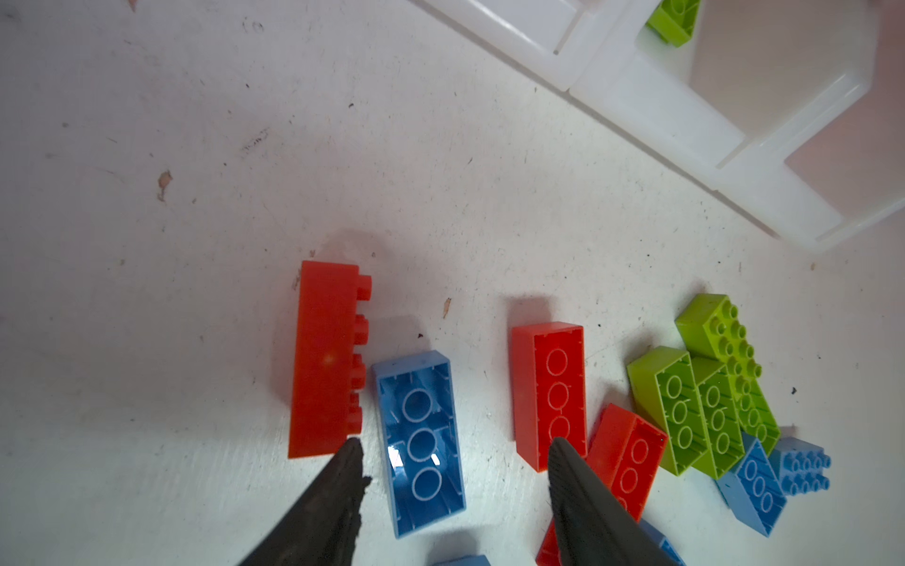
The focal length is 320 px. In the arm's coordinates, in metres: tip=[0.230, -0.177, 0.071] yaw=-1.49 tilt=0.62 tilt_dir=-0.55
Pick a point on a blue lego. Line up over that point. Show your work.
Blue lego: pixel (413, 380)
Where the gripper would land: (411, 406)
Gap right in the image ≈ 0.000 m
Gap up in the image ≈ 0.010 m
Image right, in the arm's axes = (cos(yaw), sin(yaw)) = (cos(-1.49), sin(-1.49)) = (0.081, -0.997)
Image up, in the arm's axes = (-sin(yaw), cos(yaw)) = (0.997, 0.081)
Move = gap right × image right + gap up × image up = 0.000 × (0.081, -0.997) + 0.010 × (0.997, 0.081) = (0.010, 0.001) m
Goal = tip + move = (0.230, -0.177) + (0.010, 0.001) = (0.240, -0.176) m
Length of the move = √(0.010² + 0.001²) = 0.010 m
Lined up before moving (within 0.02 m)? 0.010 < 0.02, so yes
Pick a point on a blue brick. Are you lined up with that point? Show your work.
Blue brick: pixel (799, 461)
Where the gripper would land: (411, 406)
Gap right in the image ≈ 0.304 m
Gap up in the image ≈ -0.082 m
Image right, in the arm's axes = (cos(yaw), sin(yaw)) = (cos(-1.49), sin(-1.49)) = (0.081, -0.997)
Image up, in the arm's axes = (-sin(yaw), cos(yaw)) = (0.997, 0.081)
Move = gap right × image right + gap up × image up = 0.304 × (0.081, -0.997) + (-0.082) × (0.997, 0.081) = (-0.057, -0.310) m
Goal = tip + move = (0.230, -0.177) + (-0.057, -0.310) = (0.173, -0.487) m
Length of the move = √((-0.057)² + (-0.310)²) = 0.315 m
Lined up (within 0.02 m)? 0.315 ≥ 0.02, so no
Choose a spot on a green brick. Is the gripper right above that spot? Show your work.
Green brick: pixel (664, 390)
Where the gripper would land: (411, 406)
Gap right in the image ≈ 0.155 m
Gap up in the image ≈ -0.013 m, ignoring height (the point only appears above the landing spot because of the viewpoint)
Image right, in the arm's axes = (cos(yaw), sin(yaw)) = (cos(-1.49), sin(-1.49)) = (0.081, -0.997)
Image up, in the arm's axes = (-sin(yaw), cos(yaw)) = (0.997, 0.081)
Move = gap right × image right + gap up × image up = 0.155 × (0.081, -0.997) + (-0.013) × (0.997, 0.081) = (0.000, -0.156) m
Goal = tip + move = (0.230, -0.177) + (0.000, -0.156) = (0.230, -0.333) m
Length of the move = √(0.000² + (-0.156)²) = 0.156 m
Lined up (within 0.02 m)? 0.156 ≥ 0.02, so no
